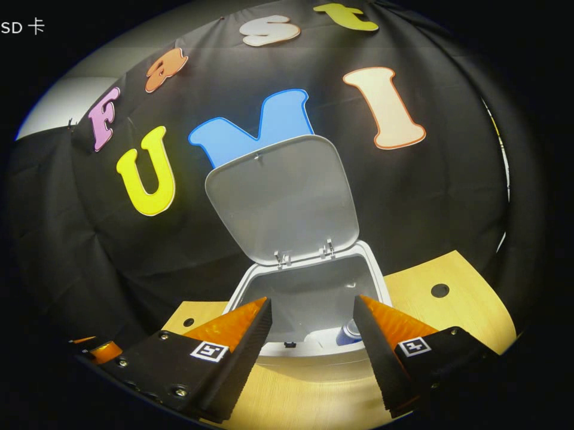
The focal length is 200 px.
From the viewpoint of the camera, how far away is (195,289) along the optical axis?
67.4 centimetres

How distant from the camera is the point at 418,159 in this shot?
43.1 centimetres

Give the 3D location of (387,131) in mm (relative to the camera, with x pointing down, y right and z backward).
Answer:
(-260, 259, -420)

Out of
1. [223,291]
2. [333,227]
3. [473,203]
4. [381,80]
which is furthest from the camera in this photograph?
[223,291]

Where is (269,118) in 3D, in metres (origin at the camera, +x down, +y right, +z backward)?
(-0.279, -0.053, -0.434)

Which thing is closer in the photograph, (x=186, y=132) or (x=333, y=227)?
(x=333, y=227)

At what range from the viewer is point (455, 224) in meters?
0.460

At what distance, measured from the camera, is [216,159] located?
48.1cm

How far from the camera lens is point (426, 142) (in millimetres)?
407

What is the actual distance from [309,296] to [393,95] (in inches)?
24.25

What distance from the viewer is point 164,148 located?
476 millimetres

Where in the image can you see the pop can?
(350,332)

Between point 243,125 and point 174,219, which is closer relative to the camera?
point 243,125

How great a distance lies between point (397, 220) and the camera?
1.640 ft

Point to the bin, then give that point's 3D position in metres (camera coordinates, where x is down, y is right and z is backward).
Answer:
(309, 286), at (0.145, 0.037, -0.321)

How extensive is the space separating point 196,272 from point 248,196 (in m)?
0.553

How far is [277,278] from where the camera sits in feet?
1.029

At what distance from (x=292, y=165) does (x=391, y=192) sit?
1.228ft

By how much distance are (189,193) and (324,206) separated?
448 millimetres
